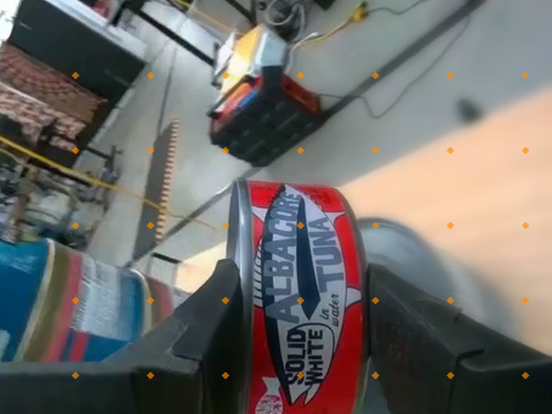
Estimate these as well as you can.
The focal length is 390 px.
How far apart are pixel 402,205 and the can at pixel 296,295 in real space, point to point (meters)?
0.17 m
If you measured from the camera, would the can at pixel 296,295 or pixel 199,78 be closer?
The can at pixel 296,295
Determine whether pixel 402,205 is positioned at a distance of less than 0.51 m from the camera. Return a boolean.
True
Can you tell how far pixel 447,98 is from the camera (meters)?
1.52 m
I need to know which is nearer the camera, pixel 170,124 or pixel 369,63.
Pixel 369,63
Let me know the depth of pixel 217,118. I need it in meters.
2.12 m
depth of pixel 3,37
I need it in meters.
4.47 m
